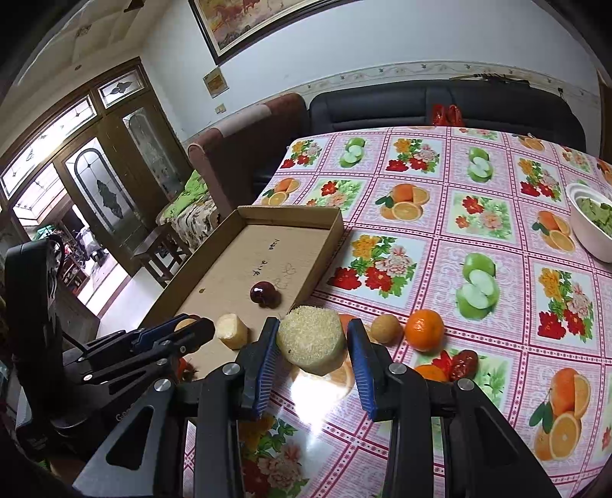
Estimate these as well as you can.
Input: How much further from the camera does the red date at column 465, row 362 appear to be than the pale yellow cut fruit chunk at column 312, row 339 (centimeters)? No need to be exact. Leave out the unit.
Output: 4
Input: Is the camera closer to the small tan fruit at column 386, row 328 than to the point at column 199, row 149? Write 1 for yes and 0 for no.
Output: 1
Input: Distance, the small tan fruit at column 386, row 328 to the point at column 331, row 399 (centimeters)? No need to be exact. Leave out the unit.
Output: 8
